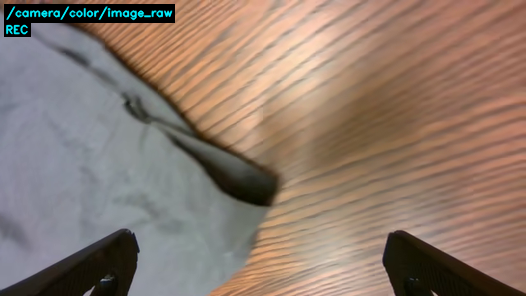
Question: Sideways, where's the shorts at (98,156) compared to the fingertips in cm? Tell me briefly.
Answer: From here, 14.9 centimetres left.

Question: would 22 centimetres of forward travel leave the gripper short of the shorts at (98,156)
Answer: no

